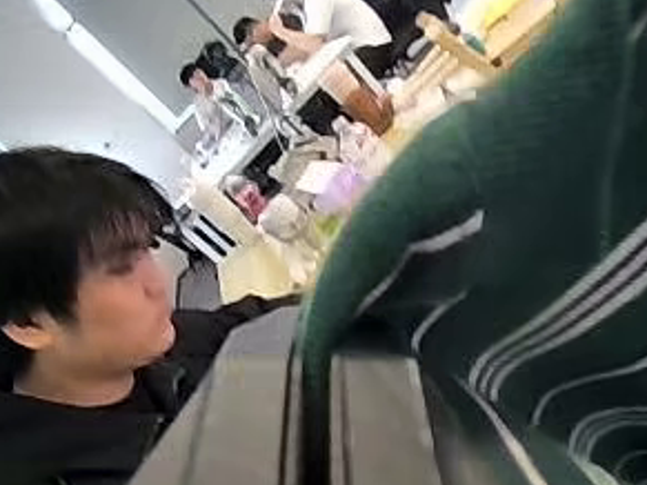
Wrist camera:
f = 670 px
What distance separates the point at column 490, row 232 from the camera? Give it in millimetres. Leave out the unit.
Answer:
91
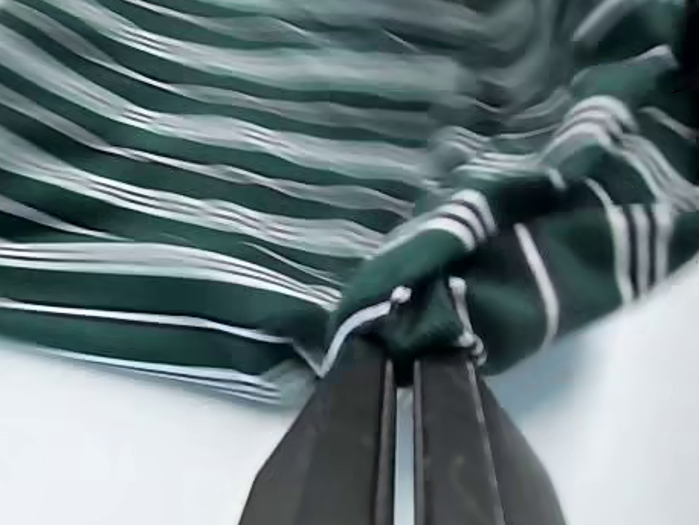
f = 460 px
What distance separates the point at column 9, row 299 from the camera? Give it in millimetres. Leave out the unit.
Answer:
163
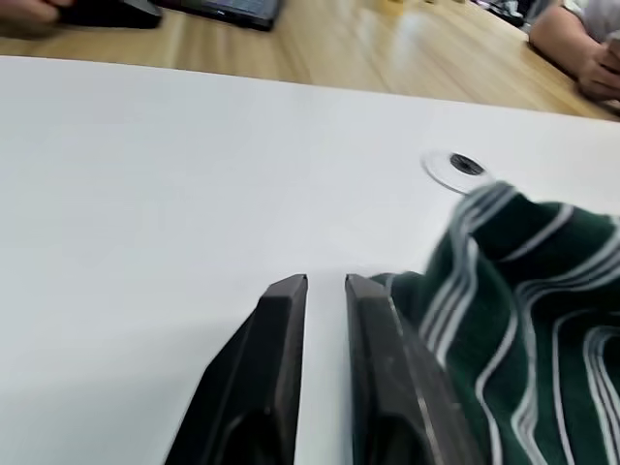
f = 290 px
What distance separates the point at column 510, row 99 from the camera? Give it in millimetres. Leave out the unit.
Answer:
403
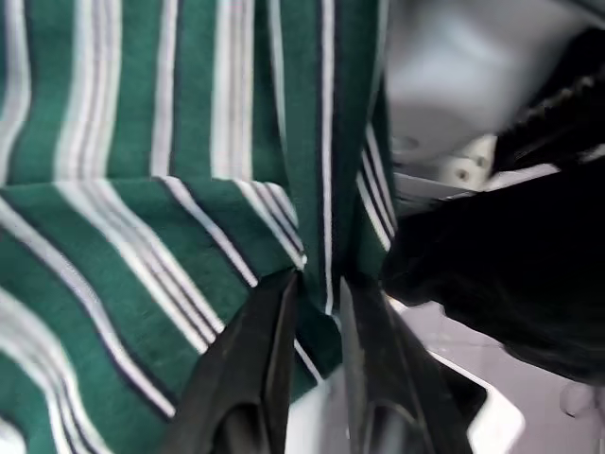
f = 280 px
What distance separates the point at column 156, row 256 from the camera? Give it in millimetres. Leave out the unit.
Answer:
92
